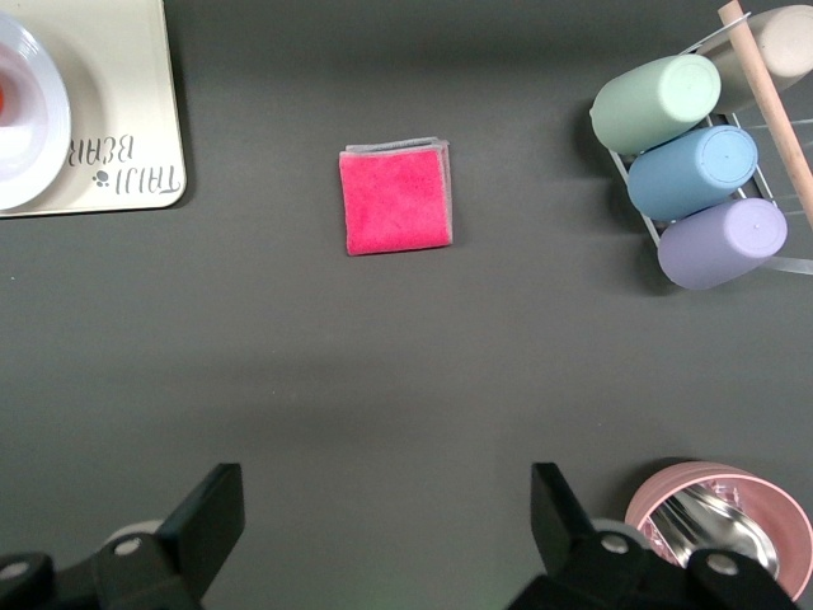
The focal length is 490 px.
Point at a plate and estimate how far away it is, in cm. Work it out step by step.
Location: (34, 113)
Endpoints: (35, 40), (35, 196)
Apparent span = 196 - 40 = 156 px
Real span ≈ 16.9 cm
Distance = focal length × real span / apparent span = 490 × 16.9 / 156 = 53.1 cm
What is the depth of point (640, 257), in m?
0.561
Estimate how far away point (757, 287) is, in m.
0.560
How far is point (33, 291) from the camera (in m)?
0.614
